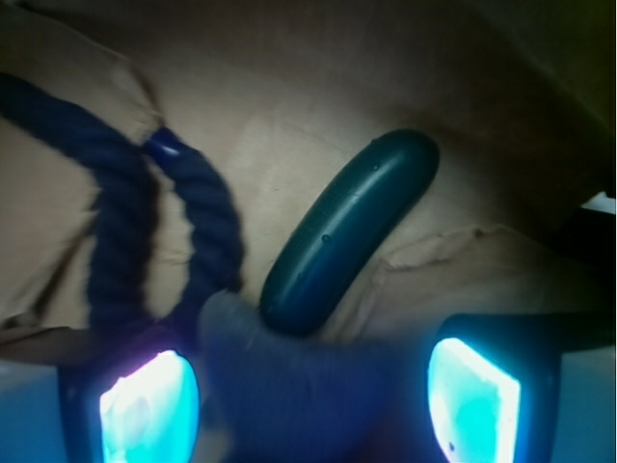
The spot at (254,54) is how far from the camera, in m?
0.105 m
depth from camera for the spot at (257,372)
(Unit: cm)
7.3 cm
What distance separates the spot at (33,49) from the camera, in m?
0.116 m
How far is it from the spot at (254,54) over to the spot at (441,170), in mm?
72 mm
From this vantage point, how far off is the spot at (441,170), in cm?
9.7 cm
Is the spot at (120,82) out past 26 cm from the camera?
no
